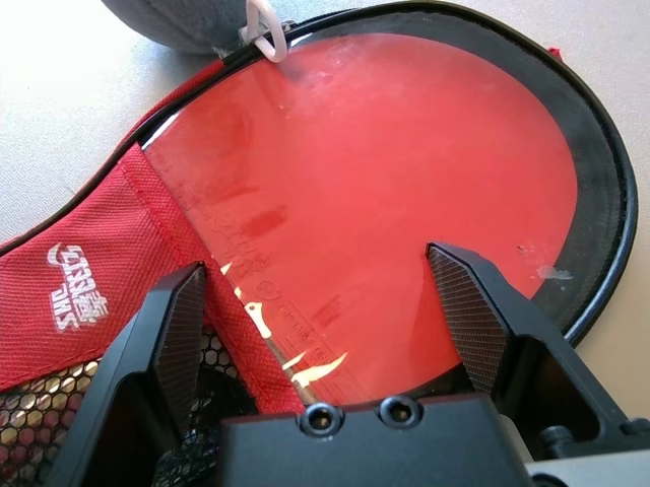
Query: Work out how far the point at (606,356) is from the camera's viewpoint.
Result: 4.7in, roughly.
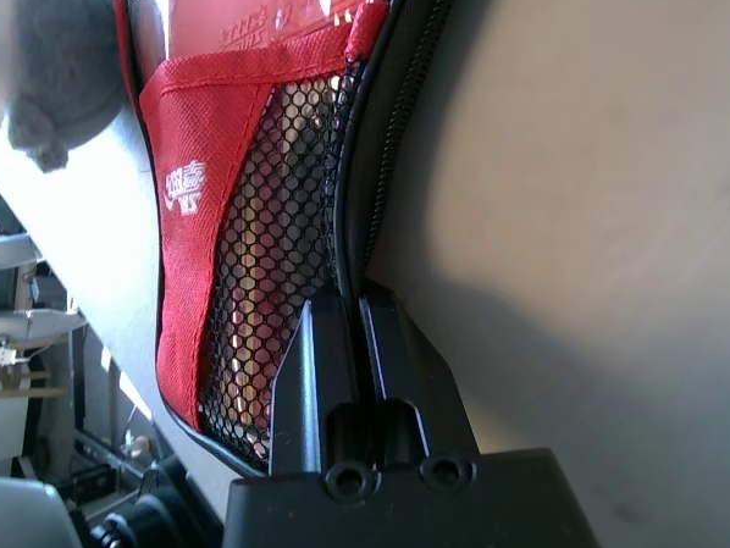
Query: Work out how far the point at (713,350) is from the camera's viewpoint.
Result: 3.6in, roughly.
